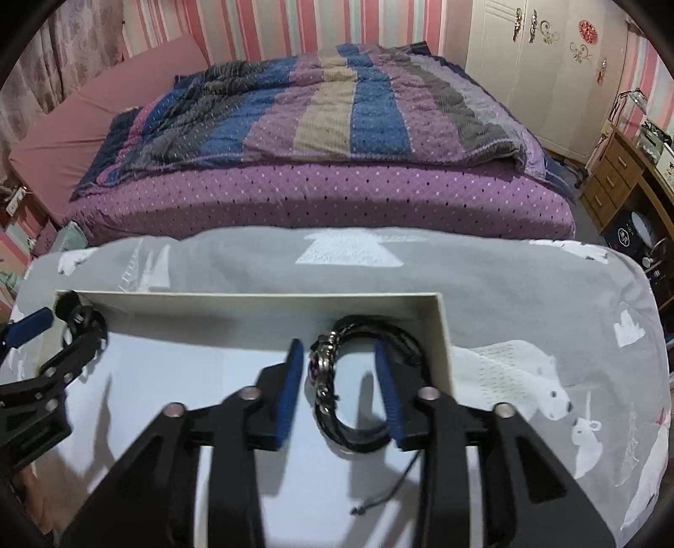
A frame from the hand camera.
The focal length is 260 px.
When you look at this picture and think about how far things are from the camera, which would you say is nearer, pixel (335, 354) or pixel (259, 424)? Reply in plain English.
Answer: Pixel (259, 424), by the look of it.
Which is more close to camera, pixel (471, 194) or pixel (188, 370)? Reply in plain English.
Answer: Pixel (188, 370) is in front.
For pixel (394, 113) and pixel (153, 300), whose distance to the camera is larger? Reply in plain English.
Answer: The farther one is pixel (394, 113).
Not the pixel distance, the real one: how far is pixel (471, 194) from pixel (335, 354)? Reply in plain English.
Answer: Looks like 646 mm.
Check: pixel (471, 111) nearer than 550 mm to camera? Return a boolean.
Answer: False
